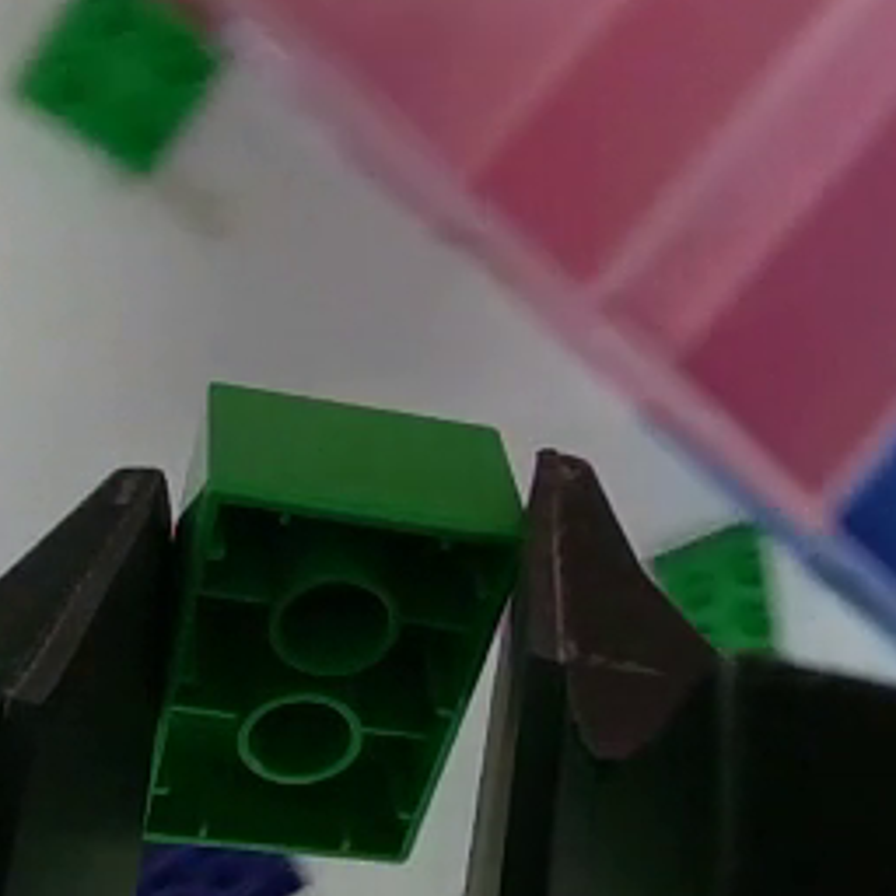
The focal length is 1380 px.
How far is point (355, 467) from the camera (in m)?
0.130
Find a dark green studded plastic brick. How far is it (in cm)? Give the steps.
Position in the image: (120, 68)
Edges: (57, 23), (190, 113)
Size in pixels = sqrt((190 - 57)^2 + (113 - 23)^2) = 161 px
True size ≈ 3.0 cm
Depth = focal length * true size / size in pixels = 1380 * 3.0 / 161 = 25.7 cm
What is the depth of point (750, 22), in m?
0.263
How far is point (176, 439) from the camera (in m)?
0.310
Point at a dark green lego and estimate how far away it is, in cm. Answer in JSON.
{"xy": [344, 533], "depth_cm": 12.8}
